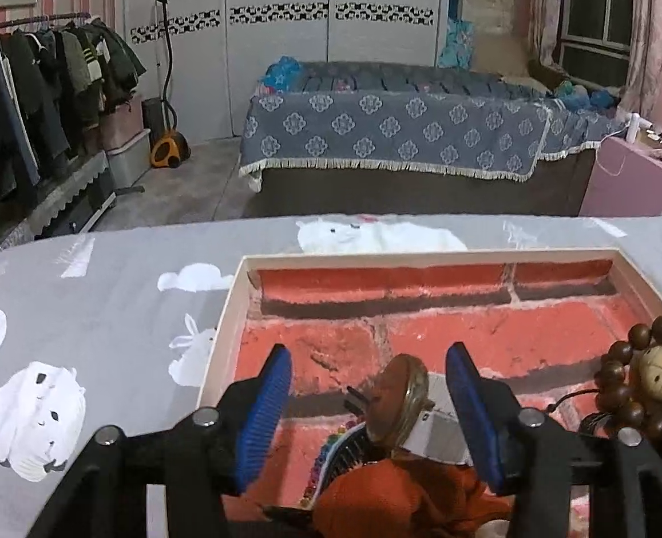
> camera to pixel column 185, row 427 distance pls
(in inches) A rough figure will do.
Pixel column 185, row 427 sits about 3 inches away.
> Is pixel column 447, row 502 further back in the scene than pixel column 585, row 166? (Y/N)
N
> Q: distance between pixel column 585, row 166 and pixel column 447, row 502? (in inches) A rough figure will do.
Best guess: 74 inches.
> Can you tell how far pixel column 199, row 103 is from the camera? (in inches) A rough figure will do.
Maybe 113 inches.
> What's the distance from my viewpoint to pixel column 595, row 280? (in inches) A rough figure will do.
Somewhere near 10 inches.
